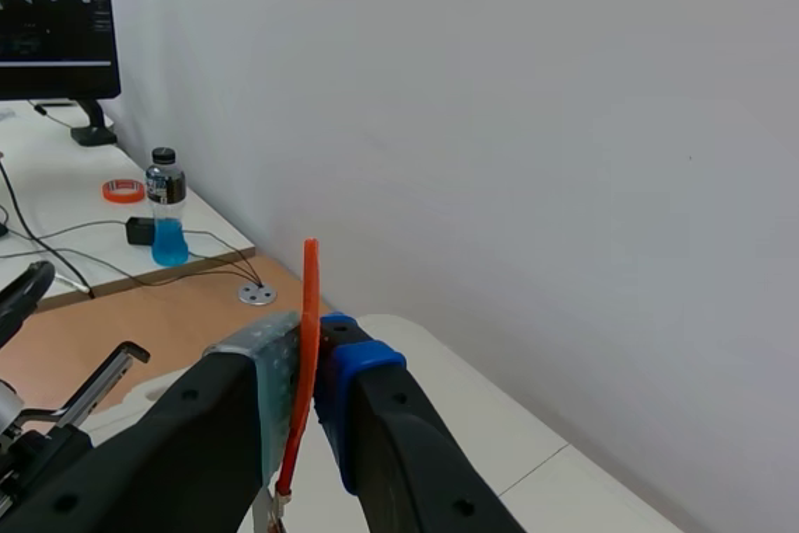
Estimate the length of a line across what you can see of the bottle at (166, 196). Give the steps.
Actual span ≈ 22.4 cm
Edges: (164, 147), (169, 265)
Span in the image = √((169 − 164)² + (265 − 147)²) = 118 px
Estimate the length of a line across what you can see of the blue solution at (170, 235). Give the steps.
Actual span ≈ 8.9 cm
Edges: (170, 219), (170, 265)
Span in the image = 265 − 219 = 46 px
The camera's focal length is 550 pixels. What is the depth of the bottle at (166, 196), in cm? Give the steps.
Depth = focal length × actual span / span in the image = 550 × 22.4 / 118 = 104.4 cm
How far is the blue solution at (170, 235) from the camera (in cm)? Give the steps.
Depth = focal length × actual span / span in the image = 550 × 8.9 / 46 = 106.4 cm
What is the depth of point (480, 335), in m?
0.800
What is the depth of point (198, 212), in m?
1.244
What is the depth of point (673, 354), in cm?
59.3
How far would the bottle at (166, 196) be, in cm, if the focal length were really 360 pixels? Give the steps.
Depth = focal length × actual span / span in the image = 360 × 22.4 / 118 = 68.3 cm
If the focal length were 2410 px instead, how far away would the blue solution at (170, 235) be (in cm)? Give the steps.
Depth = focal length × actual span / span in the image = 2410 × 8.9 / 46 = 466.3 cm
